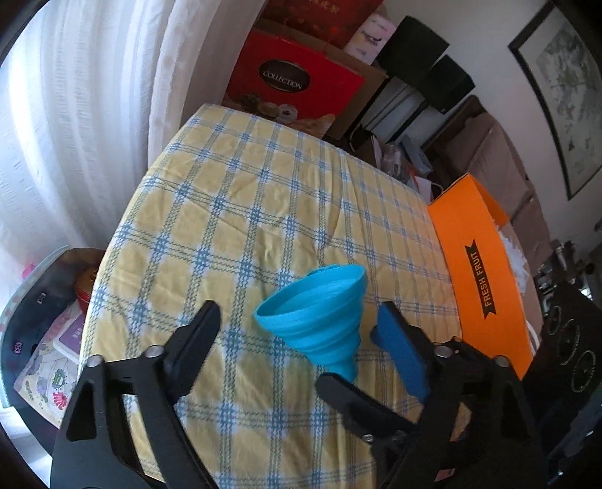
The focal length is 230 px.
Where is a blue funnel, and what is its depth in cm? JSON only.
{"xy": [320, 320], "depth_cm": 9.9}
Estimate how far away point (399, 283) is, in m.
0.21
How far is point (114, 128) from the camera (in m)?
0.18
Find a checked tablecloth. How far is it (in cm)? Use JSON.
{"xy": [263, 196], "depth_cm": 18.4}
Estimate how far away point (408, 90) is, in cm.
74.8
